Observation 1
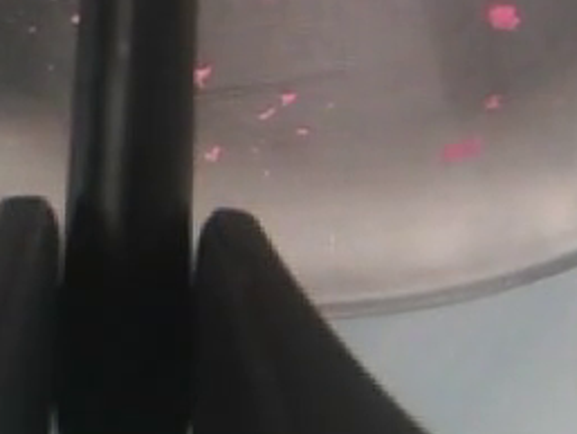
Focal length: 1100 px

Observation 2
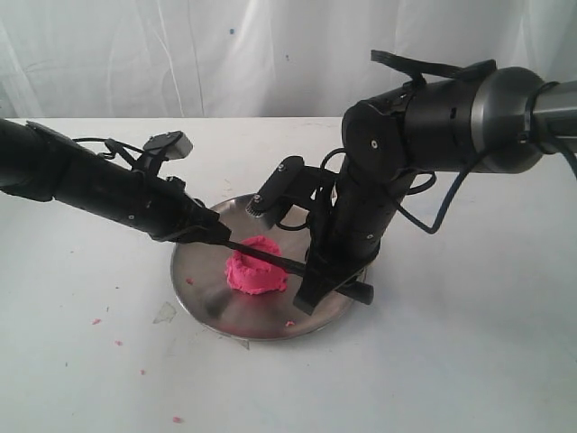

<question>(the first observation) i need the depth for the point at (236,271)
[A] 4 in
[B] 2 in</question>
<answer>A</answer>
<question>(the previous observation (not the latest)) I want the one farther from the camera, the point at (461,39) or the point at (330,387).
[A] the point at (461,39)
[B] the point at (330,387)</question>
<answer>A</answer>
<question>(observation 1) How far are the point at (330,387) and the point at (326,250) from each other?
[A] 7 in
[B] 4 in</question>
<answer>B</answer>
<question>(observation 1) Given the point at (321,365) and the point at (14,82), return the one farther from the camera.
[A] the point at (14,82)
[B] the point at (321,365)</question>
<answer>A</answer>
